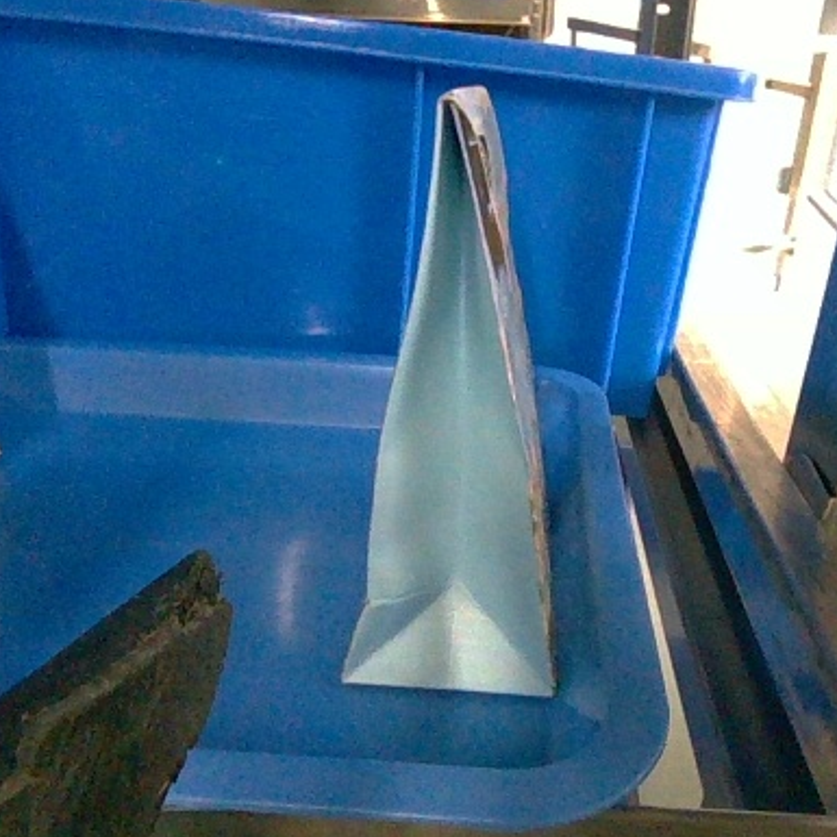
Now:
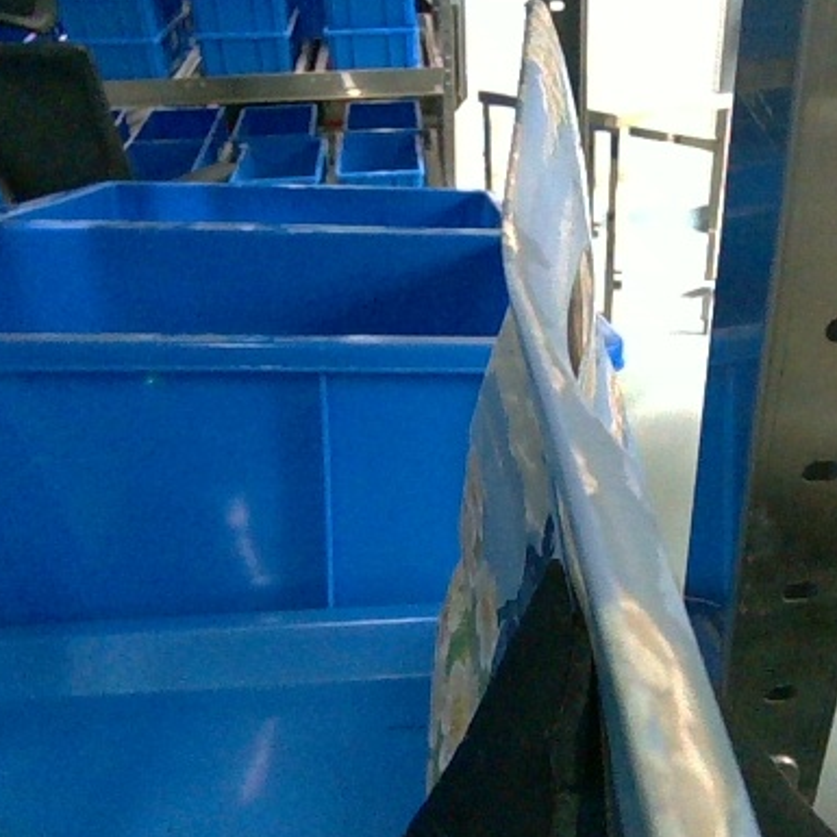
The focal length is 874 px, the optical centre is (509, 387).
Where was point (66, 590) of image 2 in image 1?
[118, 305]
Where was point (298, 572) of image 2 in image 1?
[367, 312]
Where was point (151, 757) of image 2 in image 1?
[194, 468]
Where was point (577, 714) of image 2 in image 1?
on the gripper
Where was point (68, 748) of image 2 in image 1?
[107, 453]
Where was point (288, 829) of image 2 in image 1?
[338, 539]
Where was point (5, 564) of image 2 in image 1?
[57, 266]
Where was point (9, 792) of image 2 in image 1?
[42, 477]
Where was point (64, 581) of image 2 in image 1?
[116, 294]
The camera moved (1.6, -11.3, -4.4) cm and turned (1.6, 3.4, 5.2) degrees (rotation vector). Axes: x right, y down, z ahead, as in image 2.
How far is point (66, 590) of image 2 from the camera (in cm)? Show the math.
In image 1: (118, 305)
Lens distortion: small
Corrected for the turn = (118, 305) rotated by (-1.6, -3.4, -5.2) degrees = (50, 367)
Disparity in y = 367 - 590 = -223 px
Pixels from centre = 367 - 387 = -20 px
Depth = (focal length · move down - pixels from centre · move ahead) / disparity = (874 · (-11.3) - (-20) · (-4.4)) / (-223) = (-9876.2 - 88) / (-223) = -9964.2 / (-223) = 44.7 cm
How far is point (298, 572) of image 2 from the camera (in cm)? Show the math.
In image 1: (367, 312)
Lens distortion: small
Corrected for the turn = (367, 312) rotated by (-1.6, -3.4, -5.2) degrees = (308, 351)
Disparity in y = 351 - 572 = -221 px
Pixels from centre = 351 - 387 = -36 px
Depth = (focal length · move down - pixels from centre · move ahead) / disparity = (874 · (-11.3) - (-36) · (-4.4)) / (-221) = (-9876.2 - 158.4) / (-221) = -10034.6 / (-221) = 45.4 cm
